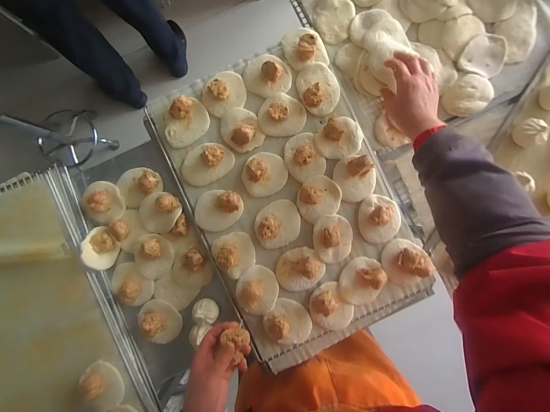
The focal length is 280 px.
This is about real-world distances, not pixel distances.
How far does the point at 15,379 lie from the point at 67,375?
11.7 cm

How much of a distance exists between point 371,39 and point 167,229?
0.576 m

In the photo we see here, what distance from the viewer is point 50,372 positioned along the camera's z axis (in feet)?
1.962

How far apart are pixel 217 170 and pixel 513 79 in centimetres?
66.3

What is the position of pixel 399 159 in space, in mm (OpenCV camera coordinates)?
(263, -98, 581)

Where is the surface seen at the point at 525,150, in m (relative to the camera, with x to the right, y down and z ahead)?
(0.504, -0.112, 0.555)

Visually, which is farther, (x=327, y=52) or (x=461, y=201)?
(x=327, y=52)

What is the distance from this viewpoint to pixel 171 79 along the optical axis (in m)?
1.389

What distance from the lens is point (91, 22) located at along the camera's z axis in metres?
1.022

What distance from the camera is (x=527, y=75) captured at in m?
0.582

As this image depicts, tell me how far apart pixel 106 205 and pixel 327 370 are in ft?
1.857

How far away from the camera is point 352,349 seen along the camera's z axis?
0.666 m

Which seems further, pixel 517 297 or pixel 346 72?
pixel 346 72

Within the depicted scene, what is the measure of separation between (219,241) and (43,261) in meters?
0.377

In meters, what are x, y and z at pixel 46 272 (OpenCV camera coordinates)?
(-0.484, 0.140, 0.583)

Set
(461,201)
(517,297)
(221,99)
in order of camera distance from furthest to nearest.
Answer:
(221,99) → (461,201) → (517,297)

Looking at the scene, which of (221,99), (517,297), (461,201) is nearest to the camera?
(517,297)

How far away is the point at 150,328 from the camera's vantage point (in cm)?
57.4

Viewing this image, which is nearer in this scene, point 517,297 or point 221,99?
point 517,297

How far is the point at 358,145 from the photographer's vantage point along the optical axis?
22.28 inches

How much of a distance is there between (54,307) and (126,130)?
3.321 feet

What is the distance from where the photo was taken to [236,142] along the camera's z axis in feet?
1.853

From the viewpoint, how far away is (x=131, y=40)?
3.850 ft
